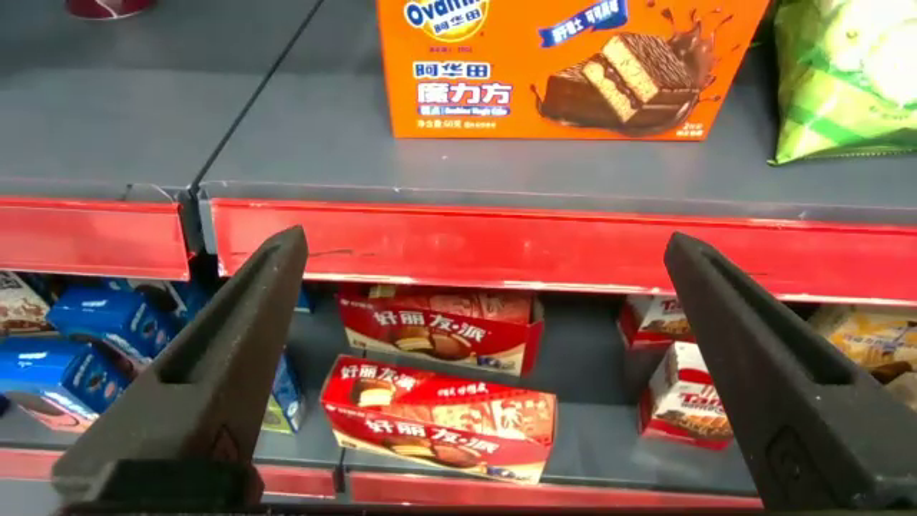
1. How long is the red-and-white box near (421,416), measured along its longest visible side (centimetres)? No need to be exact.
24 centimetres
2. Tell me which of the green bag and the red-and-white box near (421,416) is more distant from the lens.
the red-and-white box
3. Tell me the distance between the camera and the blue box near (65,384). (Unit: centimetres) No need to be exact.
49 centimetres
